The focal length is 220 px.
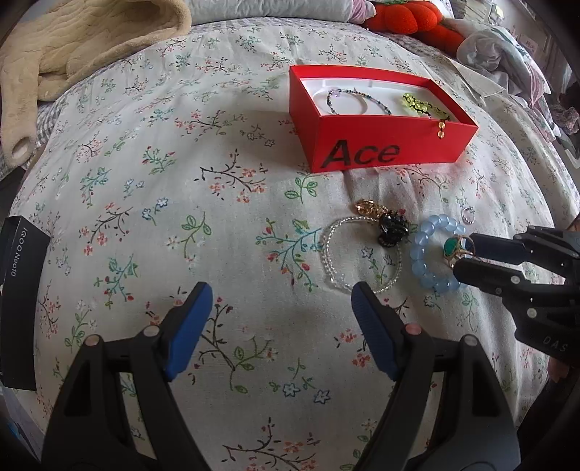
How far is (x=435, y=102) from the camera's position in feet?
0.574

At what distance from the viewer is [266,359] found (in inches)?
4.32

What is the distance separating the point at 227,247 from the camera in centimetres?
14.5

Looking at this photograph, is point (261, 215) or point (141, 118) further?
point (141, 118)

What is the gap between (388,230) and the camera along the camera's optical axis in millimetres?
146

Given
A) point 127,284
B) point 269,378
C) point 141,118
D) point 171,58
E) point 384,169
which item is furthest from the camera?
point 171,58

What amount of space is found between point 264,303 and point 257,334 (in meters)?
0.019

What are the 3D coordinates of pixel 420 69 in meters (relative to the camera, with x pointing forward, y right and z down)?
(0.324, 0.309, -0.351)

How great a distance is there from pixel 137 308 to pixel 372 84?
28.3 centimetres

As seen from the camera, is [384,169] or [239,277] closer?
[239,277]

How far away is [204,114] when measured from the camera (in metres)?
0.212

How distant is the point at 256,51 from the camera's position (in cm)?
29.7

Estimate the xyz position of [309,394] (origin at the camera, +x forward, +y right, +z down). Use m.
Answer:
(0.098, 0.016, 0.092)

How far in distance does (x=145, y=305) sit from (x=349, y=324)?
0.130m

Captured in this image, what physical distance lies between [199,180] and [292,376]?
0.149 metres

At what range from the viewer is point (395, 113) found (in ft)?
0.545

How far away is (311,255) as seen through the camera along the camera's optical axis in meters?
0.144
